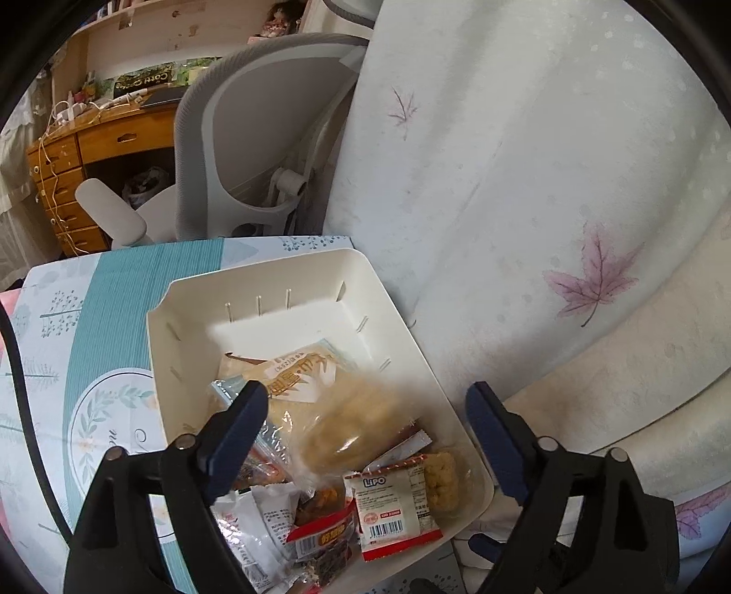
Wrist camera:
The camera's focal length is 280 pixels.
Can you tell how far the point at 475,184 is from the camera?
20.9cm.

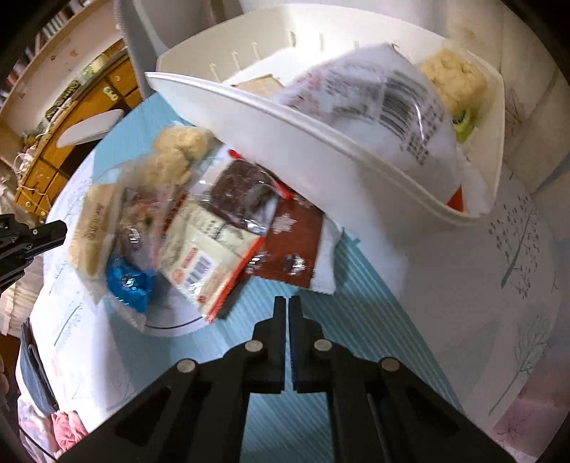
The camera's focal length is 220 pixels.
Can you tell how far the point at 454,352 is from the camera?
11.0cm.

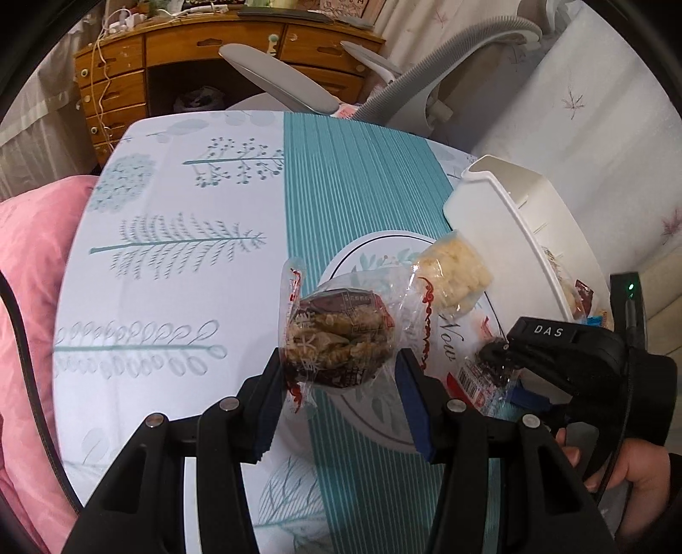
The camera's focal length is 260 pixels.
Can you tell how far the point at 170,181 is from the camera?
19.9cm.

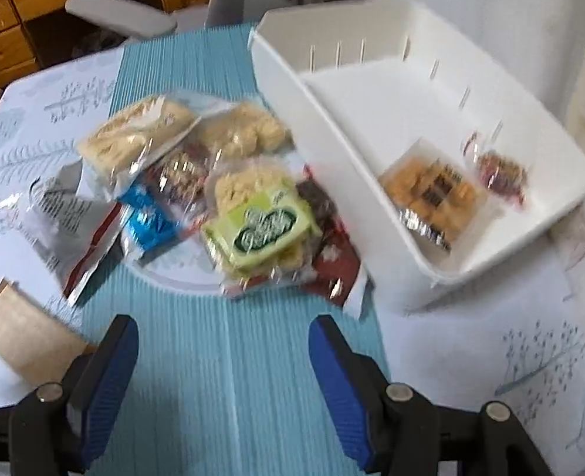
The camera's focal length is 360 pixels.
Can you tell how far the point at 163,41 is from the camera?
45.7cm.

